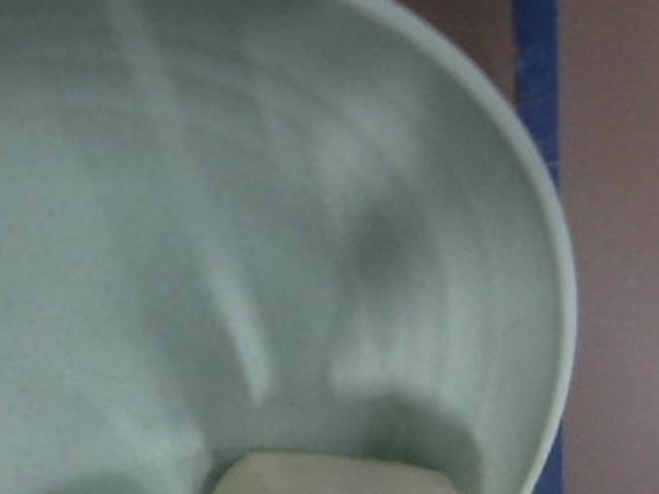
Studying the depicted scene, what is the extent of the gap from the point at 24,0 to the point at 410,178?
0.07 metres

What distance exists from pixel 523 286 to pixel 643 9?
0.06 metres

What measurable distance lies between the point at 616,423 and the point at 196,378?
0.13 m

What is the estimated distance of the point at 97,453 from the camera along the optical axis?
159mm

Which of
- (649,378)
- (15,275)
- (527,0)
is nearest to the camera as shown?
(15,275)

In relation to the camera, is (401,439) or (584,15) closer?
(584,15)

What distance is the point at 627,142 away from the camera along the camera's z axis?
186mm

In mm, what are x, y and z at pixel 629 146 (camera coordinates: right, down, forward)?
(64, -21, 187)

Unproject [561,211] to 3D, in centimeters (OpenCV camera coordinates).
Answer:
(4.7, -0.7, 17.8)

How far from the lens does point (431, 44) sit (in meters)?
0.14

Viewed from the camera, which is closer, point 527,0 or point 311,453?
point 527,0

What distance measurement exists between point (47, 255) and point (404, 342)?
7.8 cm

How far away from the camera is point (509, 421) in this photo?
0.607 feet

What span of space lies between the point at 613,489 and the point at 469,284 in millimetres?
120

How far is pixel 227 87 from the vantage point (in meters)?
0.13

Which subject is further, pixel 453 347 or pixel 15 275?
pixel 453 347

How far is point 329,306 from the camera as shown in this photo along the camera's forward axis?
6.56 inches

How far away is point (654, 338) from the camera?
22.6cm

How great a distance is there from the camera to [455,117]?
0.498 feet

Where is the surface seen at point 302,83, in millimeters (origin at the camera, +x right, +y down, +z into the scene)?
(-5, -27, 138)

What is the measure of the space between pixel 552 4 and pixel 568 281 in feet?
0.19

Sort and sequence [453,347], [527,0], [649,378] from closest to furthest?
[527,0]
[453,347]
[649,378]

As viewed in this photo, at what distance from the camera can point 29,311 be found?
138 mm
